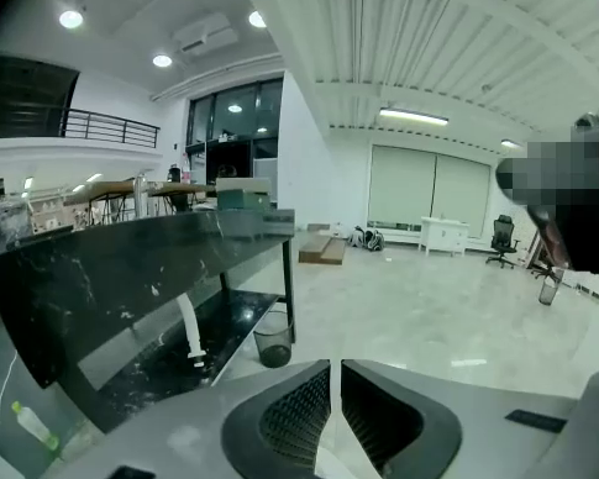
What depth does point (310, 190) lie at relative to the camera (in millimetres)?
4794

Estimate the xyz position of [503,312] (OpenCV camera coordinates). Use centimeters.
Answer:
(208.6, 69.7, 111.8)

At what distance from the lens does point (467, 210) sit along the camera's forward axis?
12.814 feet

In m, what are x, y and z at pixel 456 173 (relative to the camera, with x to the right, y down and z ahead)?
(4.053, -1.956, 3.846)

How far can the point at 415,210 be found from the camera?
434.3 centimetres

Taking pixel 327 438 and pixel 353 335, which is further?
pixel 353 335

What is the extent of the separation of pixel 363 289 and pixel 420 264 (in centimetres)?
170.9

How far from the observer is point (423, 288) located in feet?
6.118

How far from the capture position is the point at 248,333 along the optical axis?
71.0 centimetres

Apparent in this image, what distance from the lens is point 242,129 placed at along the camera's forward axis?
529.6 centimetres

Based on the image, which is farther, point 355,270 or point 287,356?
point 355,270

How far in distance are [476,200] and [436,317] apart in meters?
4.832

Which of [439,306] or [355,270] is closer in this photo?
[439,306]

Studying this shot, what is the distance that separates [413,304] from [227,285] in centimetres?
162.5

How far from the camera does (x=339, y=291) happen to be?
1849 mm

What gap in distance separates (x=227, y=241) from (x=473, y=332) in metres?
1.769

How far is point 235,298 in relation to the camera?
104.1 centimetres

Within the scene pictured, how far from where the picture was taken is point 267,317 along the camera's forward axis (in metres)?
1.053

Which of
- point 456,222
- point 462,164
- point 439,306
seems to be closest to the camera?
point 439,306

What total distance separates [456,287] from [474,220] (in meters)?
3.732

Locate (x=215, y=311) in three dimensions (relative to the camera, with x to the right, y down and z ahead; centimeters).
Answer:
(-44.2, 35.5, 89.3)

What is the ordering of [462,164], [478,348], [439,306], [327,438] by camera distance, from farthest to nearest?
[462,164]
[439,306]
[478,348]
[327,438]

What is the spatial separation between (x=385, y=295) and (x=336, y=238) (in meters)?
2.809
